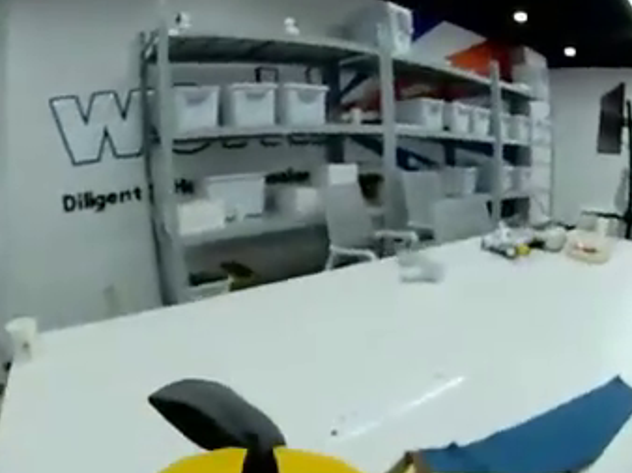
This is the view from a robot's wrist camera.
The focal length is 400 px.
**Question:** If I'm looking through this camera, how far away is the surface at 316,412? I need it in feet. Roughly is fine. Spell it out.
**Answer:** Two feet

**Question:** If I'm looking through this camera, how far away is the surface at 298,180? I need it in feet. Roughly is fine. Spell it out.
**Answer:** Ten feet

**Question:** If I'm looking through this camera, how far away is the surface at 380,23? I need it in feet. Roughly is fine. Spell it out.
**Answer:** Eight feet

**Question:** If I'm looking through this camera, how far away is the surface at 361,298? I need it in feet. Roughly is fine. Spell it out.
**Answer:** Three feet

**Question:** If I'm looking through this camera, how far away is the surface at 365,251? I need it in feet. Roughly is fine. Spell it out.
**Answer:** Seven feet

